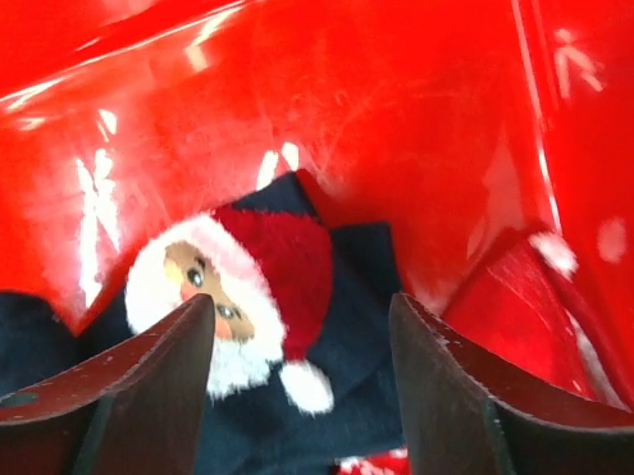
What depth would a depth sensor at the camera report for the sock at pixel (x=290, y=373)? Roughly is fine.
16 centimeters
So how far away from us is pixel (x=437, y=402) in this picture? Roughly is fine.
10 centimeters
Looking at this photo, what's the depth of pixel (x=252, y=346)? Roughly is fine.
17 centimeters
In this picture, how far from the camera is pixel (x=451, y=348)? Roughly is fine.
10 centimeters
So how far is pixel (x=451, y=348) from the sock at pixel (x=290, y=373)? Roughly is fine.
8 centimeters
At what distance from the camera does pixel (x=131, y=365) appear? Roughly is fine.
9 centimeters
